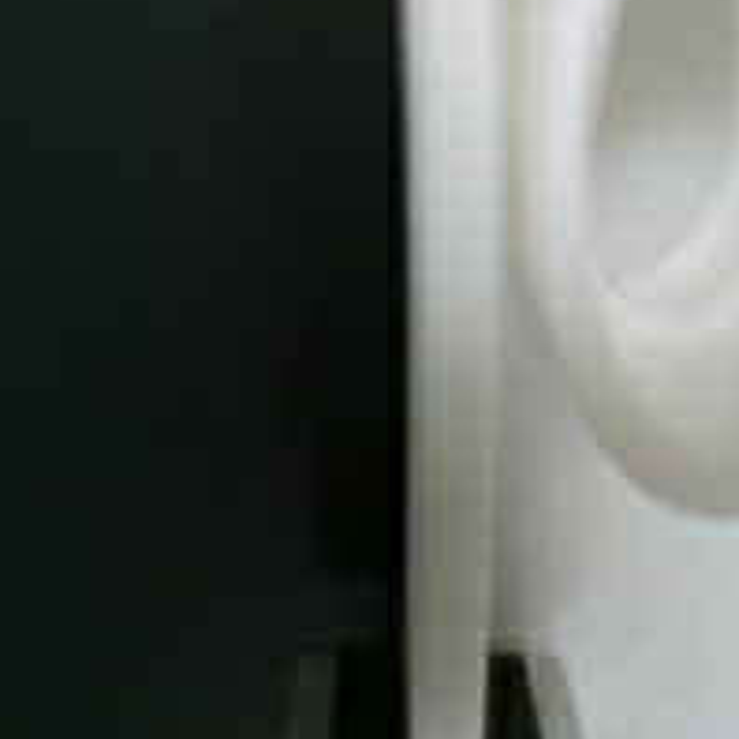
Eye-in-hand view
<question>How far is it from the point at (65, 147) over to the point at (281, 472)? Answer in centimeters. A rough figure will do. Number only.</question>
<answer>4</answer>
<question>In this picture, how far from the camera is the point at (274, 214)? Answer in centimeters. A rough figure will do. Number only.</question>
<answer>7</answer>
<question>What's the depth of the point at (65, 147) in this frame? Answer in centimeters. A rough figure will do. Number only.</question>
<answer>8</answer>
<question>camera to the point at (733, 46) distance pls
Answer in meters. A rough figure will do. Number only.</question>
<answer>0.07</answer>
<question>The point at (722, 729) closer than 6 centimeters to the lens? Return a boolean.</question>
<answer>false</answer>
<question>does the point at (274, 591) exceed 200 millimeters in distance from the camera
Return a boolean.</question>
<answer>false</answer>
